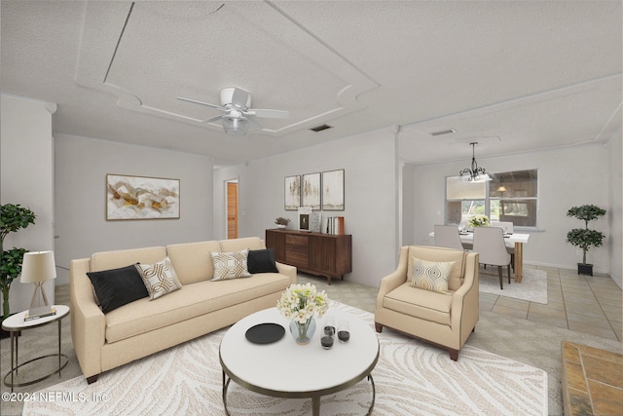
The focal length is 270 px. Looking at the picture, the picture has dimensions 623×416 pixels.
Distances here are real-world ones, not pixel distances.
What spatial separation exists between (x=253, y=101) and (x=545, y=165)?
21.2 ft

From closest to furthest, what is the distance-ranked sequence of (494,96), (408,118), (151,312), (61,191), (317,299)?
(317,299) < (151,312) < (494,96) < (408,118) < (61,191)

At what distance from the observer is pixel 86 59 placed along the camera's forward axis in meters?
2.32

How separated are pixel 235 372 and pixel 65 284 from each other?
4.84 meters

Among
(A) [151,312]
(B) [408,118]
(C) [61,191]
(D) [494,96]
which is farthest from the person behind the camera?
(C) [61,191]

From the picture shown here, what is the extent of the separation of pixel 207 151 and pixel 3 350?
4.31 m

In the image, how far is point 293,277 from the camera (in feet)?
11.6

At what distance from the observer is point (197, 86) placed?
9.18 ft

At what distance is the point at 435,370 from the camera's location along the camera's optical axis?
2.19m

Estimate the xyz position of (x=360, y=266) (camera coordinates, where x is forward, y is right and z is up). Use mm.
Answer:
(4637, 848, -1007)

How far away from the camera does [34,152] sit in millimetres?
3164

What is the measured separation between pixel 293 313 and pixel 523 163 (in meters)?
6.86

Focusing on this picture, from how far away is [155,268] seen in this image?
2.66 metres

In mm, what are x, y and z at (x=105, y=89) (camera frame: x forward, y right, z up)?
(2871, -2198, 1268)

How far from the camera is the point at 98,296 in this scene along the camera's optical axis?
229cm

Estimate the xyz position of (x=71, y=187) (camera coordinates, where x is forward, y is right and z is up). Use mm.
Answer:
(4664, -4161, 355)

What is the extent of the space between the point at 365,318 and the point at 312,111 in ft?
8.87

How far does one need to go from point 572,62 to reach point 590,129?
292cm

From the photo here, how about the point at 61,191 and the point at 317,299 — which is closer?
the point at 317,299

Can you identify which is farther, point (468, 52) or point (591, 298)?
point (591, 298)

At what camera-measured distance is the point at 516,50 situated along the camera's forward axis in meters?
2.18

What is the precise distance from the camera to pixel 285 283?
3361mm

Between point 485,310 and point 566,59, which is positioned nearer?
point 566,59
